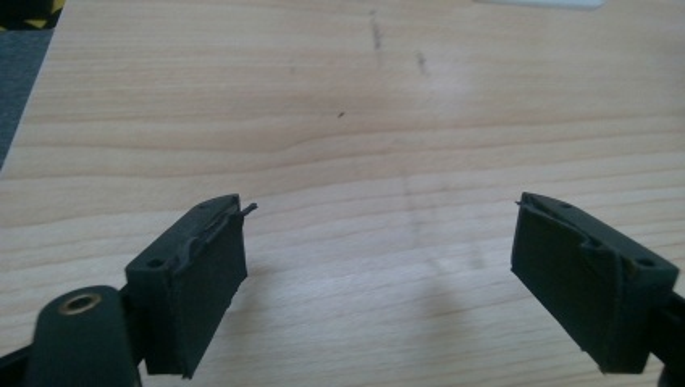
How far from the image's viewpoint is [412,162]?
144 millimetres

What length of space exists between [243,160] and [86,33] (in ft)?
0.337

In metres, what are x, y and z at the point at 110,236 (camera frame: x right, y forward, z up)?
(-0.079, 0.119, -0.015)

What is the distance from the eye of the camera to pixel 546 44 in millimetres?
187

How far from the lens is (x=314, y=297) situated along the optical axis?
0.120 m

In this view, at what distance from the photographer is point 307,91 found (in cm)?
15.6

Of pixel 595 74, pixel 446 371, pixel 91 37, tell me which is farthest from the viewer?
pixel 595 74

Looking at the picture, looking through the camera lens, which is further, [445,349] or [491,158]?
[491,158]

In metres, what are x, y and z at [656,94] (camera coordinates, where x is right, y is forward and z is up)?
(0.159, 0.177, 0.051)

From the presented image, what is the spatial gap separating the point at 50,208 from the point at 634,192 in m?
0.229

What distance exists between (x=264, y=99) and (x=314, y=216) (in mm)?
59

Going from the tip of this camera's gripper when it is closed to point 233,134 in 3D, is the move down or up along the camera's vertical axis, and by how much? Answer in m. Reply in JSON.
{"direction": "up", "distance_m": 0.031}

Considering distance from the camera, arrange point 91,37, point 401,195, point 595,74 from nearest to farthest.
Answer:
point 401,195 → point 91,37 → point 595,74

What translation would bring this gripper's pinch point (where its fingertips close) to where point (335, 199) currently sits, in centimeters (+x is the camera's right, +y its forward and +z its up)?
(-1.3, 2.0, 0.5)

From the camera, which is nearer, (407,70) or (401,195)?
(401,195)

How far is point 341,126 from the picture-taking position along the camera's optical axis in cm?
14.9

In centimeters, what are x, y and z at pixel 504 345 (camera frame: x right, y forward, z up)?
(5.5, 11.8, -5.2)

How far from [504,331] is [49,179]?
170 millimetres

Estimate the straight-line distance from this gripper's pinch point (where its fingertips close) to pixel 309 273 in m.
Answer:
0.030

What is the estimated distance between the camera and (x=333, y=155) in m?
0.142

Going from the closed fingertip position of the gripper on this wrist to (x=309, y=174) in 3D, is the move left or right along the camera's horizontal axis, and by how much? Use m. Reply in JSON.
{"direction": "left", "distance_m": 0.023}

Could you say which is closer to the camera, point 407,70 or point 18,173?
point 18,173

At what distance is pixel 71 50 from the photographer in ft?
0.510

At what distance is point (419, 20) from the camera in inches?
7.34

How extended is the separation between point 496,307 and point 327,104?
10.4cm

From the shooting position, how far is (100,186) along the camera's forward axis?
127 mm

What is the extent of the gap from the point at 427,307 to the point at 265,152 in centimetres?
8.4
